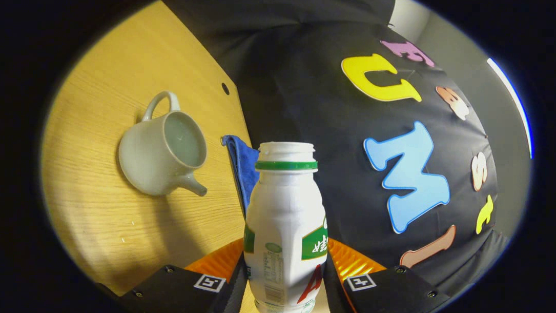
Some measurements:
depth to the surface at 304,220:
3.0 in
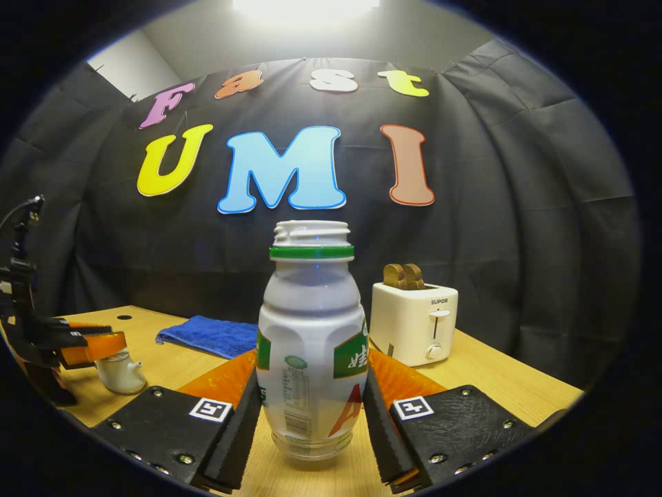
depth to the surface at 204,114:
22.7 in
